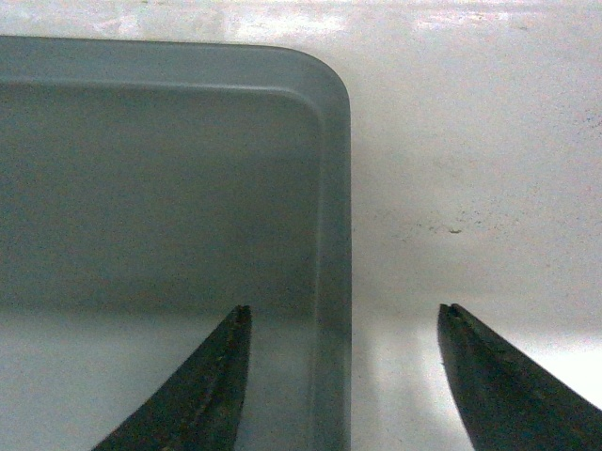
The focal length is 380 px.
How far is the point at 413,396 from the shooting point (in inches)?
4.03

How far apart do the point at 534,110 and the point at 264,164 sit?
127 millimetres

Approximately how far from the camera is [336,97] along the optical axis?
0.514ft

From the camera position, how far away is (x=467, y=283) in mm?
123

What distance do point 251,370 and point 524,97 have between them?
0.561 feet

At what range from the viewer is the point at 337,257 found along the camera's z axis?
0.392ft

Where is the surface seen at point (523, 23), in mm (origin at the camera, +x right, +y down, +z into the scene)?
(117, -114, 203)

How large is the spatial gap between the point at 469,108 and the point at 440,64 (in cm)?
3.1

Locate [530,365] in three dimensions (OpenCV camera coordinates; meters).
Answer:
(0.045, 0.027, 0.076)

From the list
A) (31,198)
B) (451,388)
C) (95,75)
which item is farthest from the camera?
(95,75)

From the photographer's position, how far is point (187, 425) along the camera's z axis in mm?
62

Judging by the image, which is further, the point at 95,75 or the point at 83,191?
the point at 95,75

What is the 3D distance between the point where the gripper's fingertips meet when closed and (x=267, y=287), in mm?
26

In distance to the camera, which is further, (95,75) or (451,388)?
(95,75)

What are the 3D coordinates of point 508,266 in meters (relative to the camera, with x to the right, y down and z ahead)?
(0.068, 0.011, 0.128)

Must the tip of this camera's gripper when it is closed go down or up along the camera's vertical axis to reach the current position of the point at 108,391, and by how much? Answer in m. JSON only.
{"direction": "down", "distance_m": 0.020}

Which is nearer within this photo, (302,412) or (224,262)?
(302,412)

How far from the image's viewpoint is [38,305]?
11.3cm

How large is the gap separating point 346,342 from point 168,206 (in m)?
0.078

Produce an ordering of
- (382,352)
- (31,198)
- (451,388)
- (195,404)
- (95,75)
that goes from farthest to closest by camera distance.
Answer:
1. (95,75)
2. (31,198)
3. (382,352)
4. (451,388)
5. (195,404)

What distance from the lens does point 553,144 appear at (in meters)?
0.159

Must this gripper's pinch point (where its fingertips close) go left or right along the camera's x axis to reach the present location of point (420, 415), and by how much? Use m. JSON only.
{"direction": "right", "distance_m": 0.021}

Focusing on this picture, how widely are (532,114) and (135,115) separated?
0.174 m

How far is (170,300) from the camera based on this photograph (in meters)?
0.114

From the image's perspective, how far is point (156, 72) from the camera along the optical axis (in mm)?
171

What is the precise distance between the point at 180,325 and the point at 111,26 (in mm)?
173

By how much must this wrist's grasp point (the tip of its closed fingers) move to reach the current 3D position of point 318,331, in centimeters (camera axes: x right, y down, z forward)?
(-0.6, 0.6, 1.0)
